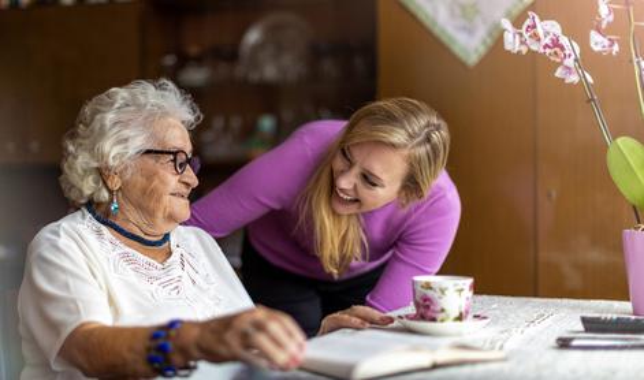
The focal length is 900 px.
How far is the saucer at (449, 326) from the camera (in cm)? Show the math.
Edge pixels: (398, 322), (489, 321)
Real span ≈ 13.5 cm
Apparent span = √((489 - 398)² + (322 - 321)²) = 91 px
Depth = focal length × real span / apparent span = 900 × 13.5 / 91 = 133.5 cm
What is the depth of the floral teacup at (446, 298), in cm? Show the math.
Edge pixels: (412, 298), (472, 298)
Real span ≈ 8.9 cm
Apparent span = 472 - 412 = 60 px
Depth = focal length × real span / apparent span = 900 × 8.9 / 60 = 133.5 cm
